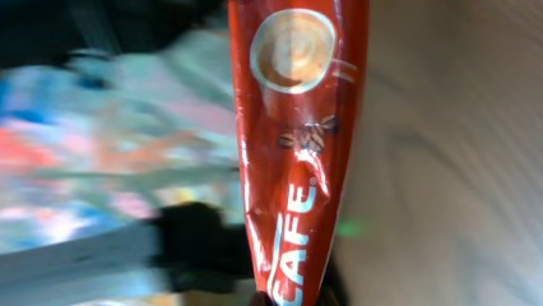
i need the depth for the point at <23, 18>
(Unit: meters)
0.211
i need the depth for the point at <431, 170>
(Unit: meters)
0.288
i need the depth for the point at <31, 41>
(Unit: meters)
0.217
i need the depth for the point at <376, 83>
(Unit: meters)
0.352
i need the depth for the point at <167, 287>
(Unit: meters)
0.400
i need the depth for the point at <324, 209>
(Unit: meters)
0.076
